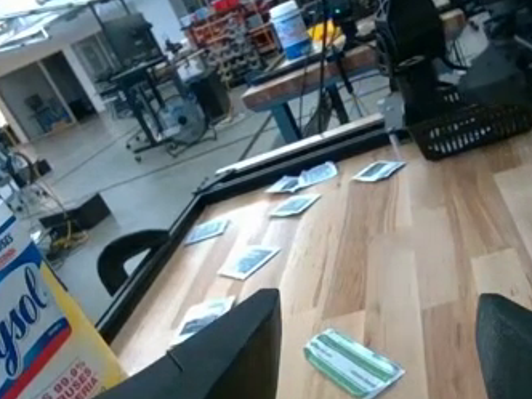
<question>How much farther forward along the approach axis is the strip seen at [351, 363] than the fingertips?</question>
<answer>About 8.5 inches, forward only.</answer>
